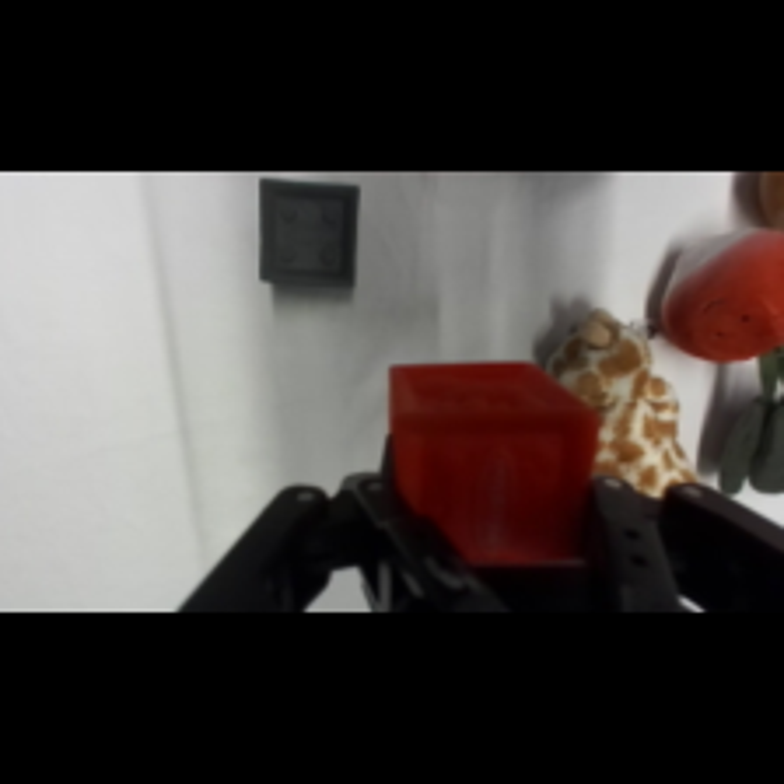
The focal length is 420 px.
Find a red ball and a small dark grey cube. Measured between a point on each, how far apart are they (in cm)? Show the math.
Red ball: at (740, 295), depth ≈ 24.8 cm
Small dark grey cube: at (309, 232), depth ≈ 24.3 cm
Difference in the image plane ≈ 25.4 cm
Depth difference = 24.8 - 24.3 = 0.5 cm
Distance = √(difference in the image plane² + depth difference²) = √(25.4² + 0.5²) = 25.4 cm
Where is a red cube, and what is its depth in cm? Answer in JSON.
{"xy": [488, 460], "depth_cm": 11.2}
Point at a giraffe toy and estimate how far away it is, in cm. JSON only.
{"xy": [624, 407], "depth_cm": 27.7}
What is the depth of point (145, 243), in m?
0.284
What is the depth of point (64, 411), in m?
0.306
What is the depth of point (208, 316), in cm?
29.8
